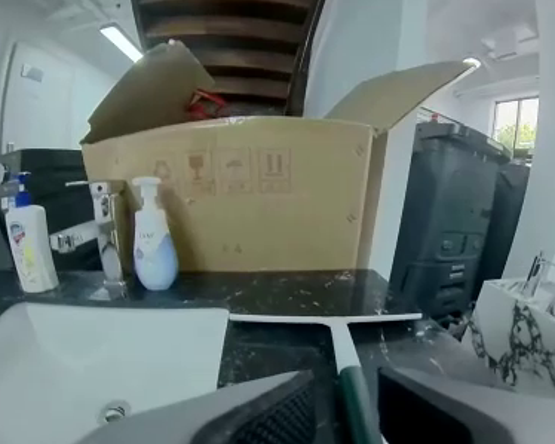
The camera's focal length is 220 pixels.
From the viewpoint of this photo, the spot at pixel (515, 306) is 35.8cm away.
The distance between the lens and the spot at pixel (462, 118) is 433.6cm.
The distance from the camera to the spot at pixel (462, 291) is 82.2cm.
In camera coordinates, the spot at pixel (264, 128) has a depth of 34.5cm.
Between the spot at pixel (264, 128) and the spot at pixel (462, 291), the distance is 113.9cm.
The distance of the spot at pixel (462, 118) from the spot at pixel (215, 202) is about 666.0cm.
